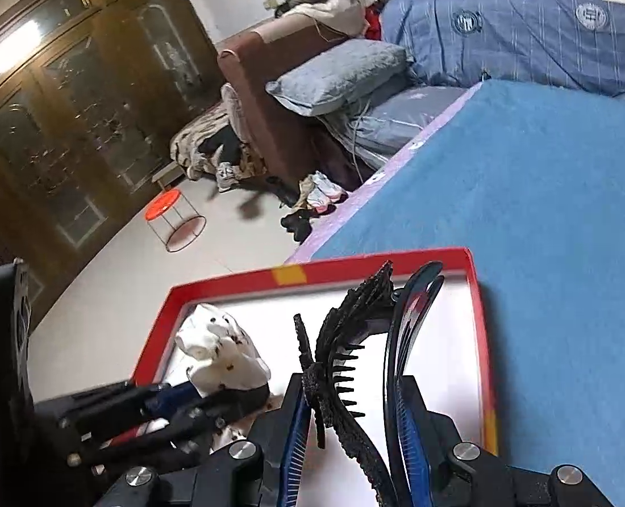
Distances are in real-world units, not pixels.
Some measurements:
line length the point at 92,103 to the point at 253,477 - 131.7 in.
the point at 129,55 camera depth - 97.0 in.
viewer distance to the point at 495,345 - 7.1 in.
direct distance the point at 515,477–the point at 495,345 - 5.5 in.
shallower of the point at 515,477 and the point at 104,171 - The point at 515,477.
